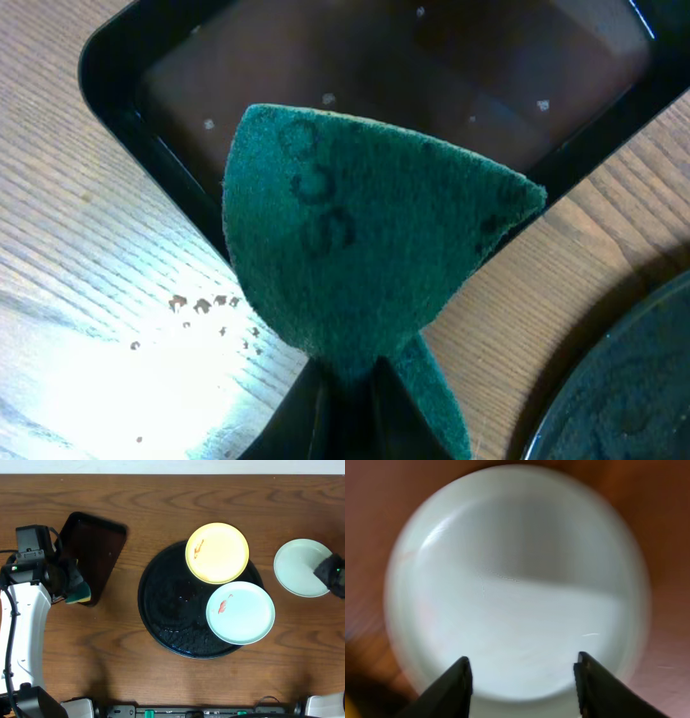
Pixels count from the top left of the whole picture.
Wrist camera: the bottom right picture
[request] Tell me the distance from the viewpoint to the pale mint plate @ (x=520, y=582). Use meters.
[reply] It's about 0.173m away.
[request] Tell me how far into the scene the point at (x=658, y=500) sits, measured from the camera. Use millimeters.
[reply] 143mm or so.
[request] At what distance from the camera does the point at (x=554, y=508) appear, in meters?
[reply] 0.164m or so.
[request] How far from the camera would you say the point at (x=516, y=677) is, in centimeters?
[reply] I'd estimate 17.7cm.
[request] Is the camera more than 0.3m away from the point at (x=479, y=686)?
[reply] No.
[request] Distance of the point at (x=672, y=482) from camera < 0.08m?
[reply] No.
